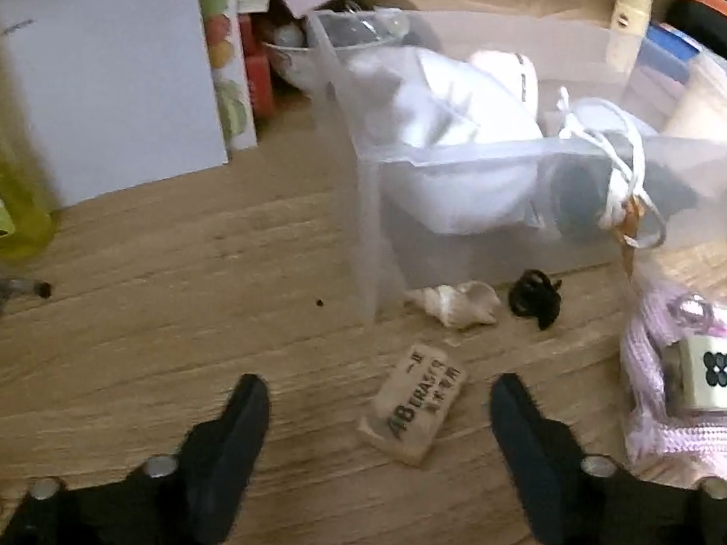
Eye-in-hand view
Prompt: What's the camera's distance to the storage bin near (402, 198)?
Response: 12.1 cm

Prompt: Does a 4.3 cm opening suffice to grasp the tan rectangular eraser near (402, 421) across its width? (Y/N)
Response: Y

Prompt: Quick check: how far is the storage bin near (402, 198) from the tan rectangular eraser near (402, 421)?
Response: 6.9 cm

